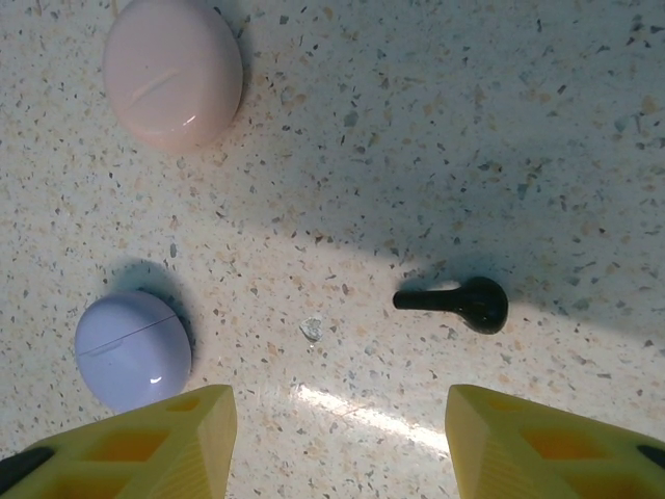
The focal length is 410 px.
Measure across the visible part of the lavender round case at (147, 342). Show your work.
Actual size ≈ 4.5 cm
Edges: (78, 366), (185, 330)
Apparent size = sqrt((185 - 78)^2 + (366 - 330)^2) = 113 px
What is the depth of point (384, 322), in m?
0.133
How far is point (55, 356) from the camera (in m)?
0.194
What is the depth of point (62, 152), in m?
0.171
